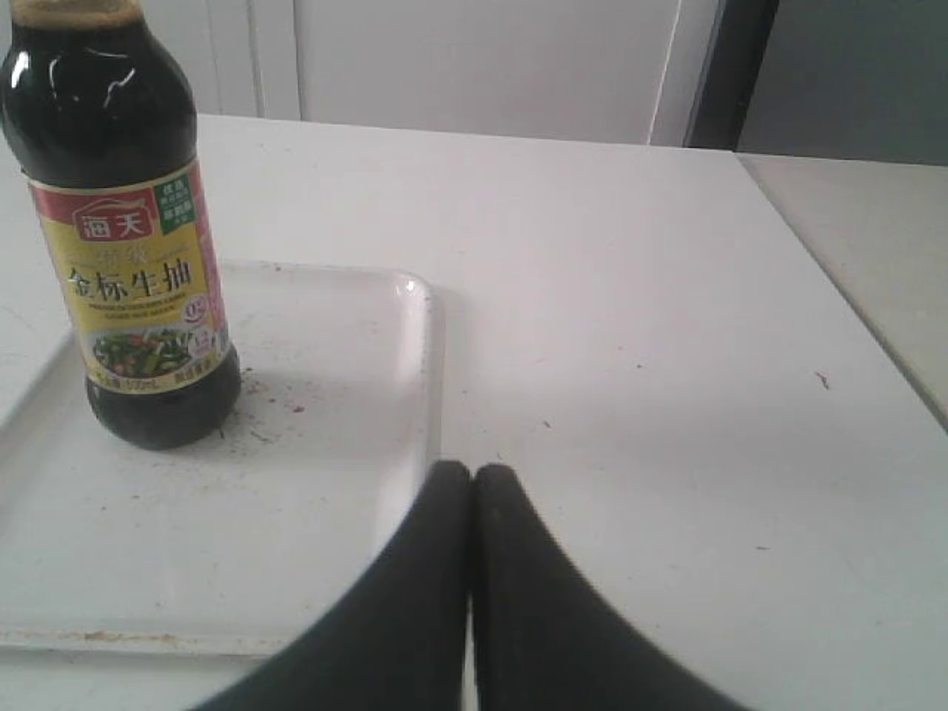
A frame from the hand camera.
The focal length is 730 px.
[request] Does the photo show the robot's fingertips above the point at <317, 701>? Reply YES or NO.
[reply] YES
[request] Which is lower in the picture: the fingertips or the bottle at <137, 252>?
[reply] the fingertips
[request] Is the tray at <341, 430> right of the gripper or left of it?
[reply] left
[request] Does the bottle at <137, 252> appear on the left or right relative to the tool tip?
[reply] left
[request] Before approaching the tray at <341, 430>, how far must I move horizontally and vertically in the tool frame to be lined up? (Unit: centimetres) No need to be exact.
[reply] 6 to the left and 10 down
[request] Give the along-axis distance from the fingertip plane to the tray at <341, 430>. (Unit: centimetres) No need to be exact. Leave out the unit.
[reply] 22
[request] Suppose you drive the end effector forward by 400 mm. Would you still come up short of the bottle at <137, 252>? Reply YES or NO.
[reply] NO
